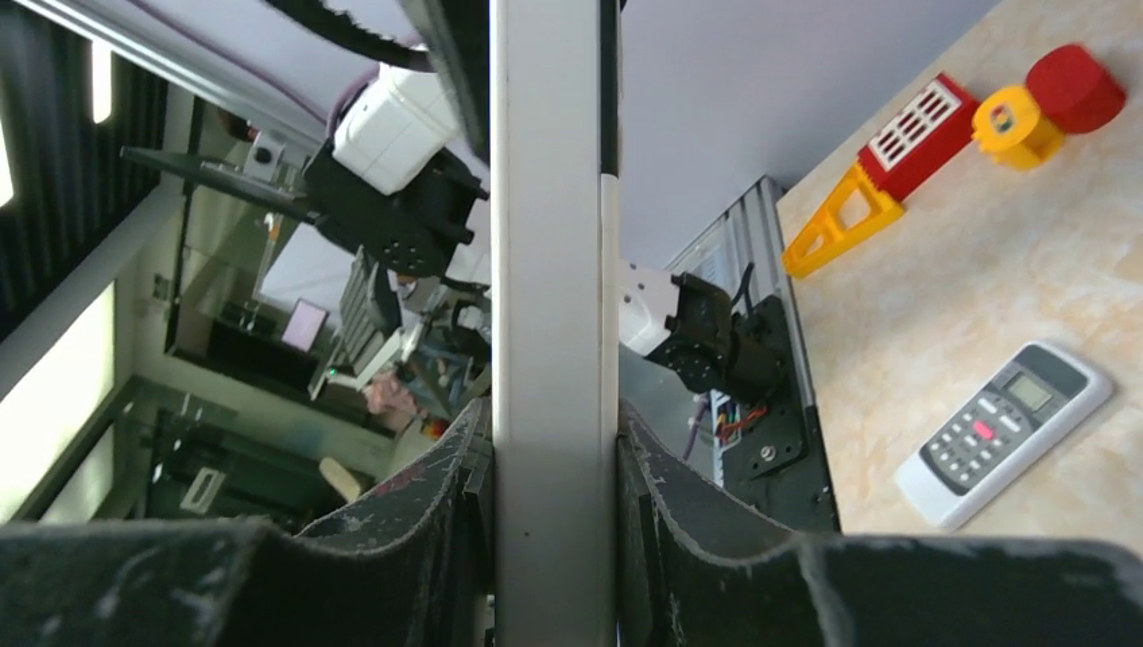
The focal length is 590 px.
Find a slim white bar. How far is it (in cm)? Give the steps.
Location: (553, 221)
Endpoints: (493, 322), (616, 322)
Span in pixels = 616 − 493 = 123 px
Actual span ≈ 2.4 cm
Distance = focal length × actual span ÷ span in pixels = 590 × 2.4 ÷ 123 = 11.5 cm
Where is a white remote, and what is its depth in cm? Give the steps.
Location: (1045, 391)
Endpoints: (919, 511), (1078, 360)
Span in pixels = √((1078 − 919)² + (511 − 360)²) = 219 px
Actual span ≈ 13.2 cm
Distance = focal length × actual span ÷ span in pixels = 590 × 13.2 ÷ 219 = 35.6 cm
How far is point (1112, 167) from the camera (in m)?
0.385
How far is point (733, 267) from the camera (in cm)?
73.9
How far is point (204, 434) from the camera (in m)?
4.250
